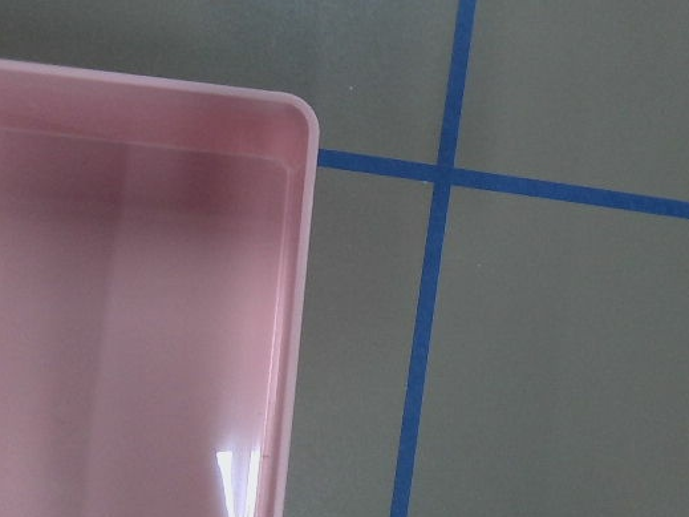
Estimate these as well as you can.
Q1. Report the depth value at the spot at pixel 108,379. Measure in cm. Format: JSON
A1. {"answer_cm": 33.7}

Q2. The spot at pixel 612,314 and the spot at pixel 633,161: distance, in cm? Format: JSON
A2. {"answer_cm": 9.1}

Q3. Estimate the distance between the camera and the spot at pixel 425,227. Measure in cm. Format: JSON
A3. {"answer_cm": 35.5}

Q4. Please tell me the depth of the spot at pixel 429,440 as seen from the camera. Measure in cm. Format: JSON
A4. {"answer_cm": 35.6}

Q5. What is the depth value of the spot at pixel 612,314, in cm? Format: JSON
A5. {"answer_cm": 36.5}

